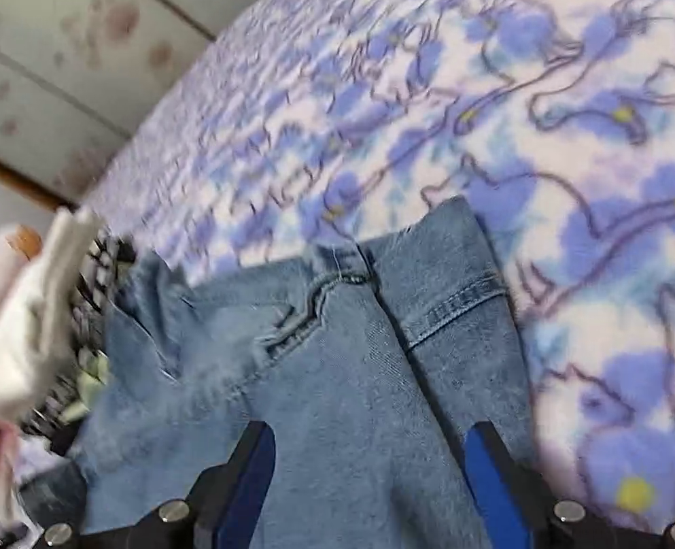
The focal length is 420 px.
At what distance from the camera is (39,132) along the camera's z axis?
175.2cm

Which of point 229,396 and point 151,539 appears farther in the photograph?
point 229,396

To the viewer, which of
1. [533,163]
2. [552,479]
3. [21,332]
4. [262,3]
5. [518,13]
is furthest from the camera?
[262,3]

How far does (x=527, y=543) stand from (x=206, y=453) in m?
0.235

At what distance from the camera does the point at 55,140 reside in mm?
1824

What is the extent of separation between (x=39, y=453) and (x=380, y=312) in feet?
2.944

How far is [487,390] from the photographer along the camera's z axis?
0.486 ft

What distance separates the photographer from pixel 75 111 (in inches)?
68.32

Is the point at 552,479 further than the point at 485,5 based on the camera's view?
No

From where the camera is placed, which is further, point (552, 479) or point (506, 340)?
point (506, 340)

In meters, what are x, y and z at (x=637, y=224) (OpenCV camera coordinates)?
(0.120, -0.024, 0.136)

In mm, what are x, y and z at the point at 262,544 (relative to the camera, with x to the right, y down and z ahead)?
(-43, 140, 183)

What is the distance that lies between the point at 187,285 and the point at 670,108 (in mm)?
391

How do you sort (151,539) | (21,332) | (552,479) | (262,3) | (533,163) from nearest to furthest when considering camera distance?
(151,539) → (552,479) → (533,163) → (21,332) → (262,3)

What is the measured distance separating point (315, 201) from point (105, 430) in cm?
30.9

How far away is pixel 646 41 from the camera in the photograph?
0.525 ft

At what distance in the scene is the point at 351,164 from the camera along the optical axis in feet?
0.939

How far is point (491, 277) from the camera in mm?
164

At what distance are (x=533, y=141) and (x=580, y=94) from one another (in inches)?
1.63

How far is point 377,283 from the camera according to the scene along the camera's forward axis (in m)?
0.204

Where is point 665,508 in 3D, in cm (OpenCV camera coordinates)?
(10.9, 7.5, 8.9)

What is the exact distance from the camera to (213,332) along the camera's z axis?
0.305m

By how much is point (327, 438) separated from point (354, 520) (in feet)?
0.141
